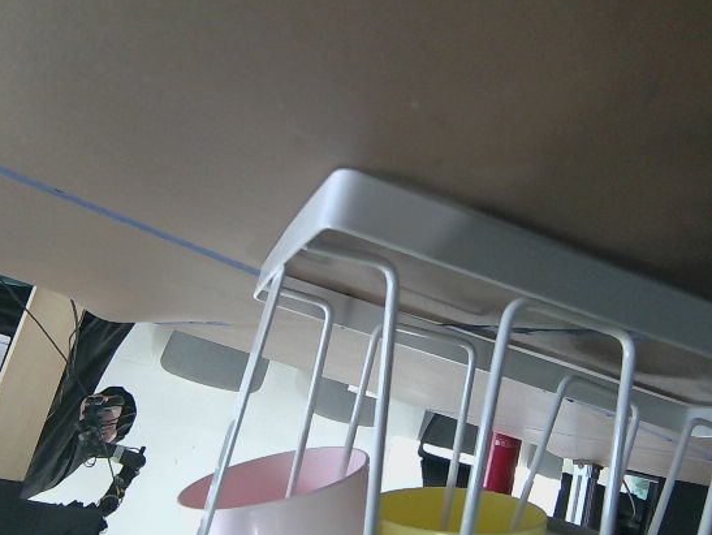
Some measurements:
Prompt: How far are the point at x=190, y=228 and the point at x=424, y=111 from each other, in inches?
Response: 5.5 in

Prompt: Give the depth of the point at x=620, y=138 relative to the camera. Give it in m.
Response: 0.099 m

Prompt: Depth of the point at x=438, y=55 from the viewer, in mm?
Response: 91 mm

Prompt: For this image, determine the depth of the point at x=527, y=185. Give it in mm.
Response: 123 mm

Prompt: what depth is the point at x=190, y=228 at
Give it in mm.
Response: 224 mm

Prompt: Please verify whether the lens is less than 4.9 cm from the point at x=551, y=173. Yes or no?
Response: no

